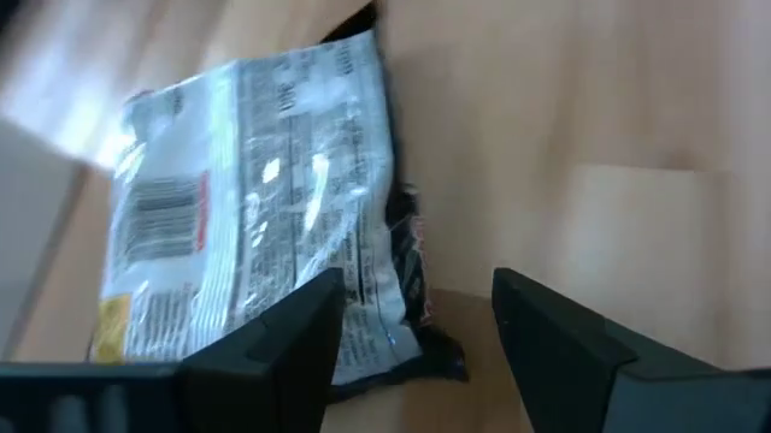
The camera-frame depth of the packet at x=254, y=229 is 0.12 m.
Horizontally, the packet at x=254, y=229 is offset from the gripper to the left.
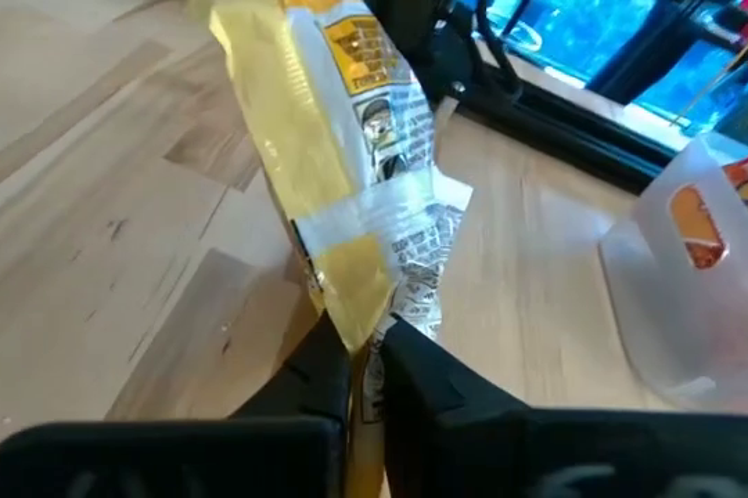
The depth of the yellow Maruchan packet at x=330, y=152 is 0.10 m.
